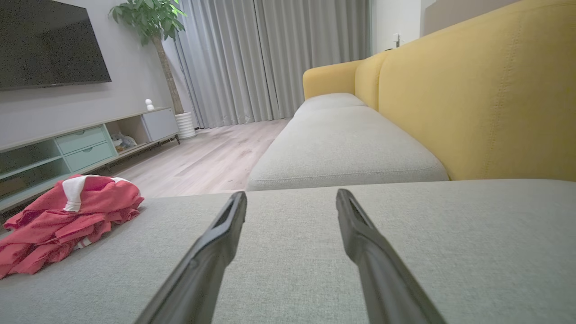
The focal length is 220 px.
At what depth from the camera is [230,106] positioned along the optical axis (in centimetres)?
383.3

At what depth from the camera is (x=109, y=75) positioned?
2.378m

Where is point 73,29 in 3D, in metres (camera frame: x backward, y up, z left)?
(-2.007, 1.454, 2.073)

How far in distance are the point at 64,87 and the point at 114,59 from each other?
2.404 ft

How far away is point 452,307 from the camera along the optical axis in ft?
0.613

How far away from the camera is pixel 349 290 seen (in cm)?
21.6

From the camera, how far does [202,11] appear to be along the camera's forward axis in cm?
328.9

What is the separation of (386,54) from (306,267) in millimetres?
1578

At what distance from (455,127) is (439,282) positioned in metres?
0.508

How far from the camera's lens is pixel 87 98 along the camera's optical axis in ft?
7.289

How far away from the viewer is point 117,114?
253.9 cm

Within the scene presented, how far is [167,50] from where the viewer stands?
3367 mm

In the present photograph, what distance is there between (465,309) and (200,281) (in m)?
0.226

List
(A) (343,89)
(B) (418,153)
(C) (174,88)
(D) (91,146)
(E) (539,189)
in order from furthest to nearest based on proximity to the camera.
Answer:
(C) (174,88)
(A) (343,89)
(D) (91,146)
(B) (418,153)
(E) (539,189)

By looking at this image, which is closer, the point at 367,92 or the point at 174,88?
the point at 367,92

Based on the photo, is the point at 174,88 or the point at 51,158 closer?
the point at 51,158

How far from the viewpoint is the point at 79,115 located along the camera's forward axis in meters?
2.143

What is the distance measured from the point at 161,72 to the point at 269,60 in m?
1.609

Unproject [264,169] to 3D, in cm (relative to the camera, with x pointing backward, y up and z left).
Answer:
(-67.4, 3.4, 7.2)

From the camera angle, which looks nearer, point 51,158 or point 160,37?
point 51,158

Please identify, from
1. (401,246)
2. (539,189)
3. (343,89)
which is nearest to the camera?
(401,246)

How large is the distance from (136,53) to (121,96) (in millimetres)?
693

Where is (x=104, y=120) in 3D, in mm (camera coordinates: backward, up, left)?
(-2088, 577, 1767)
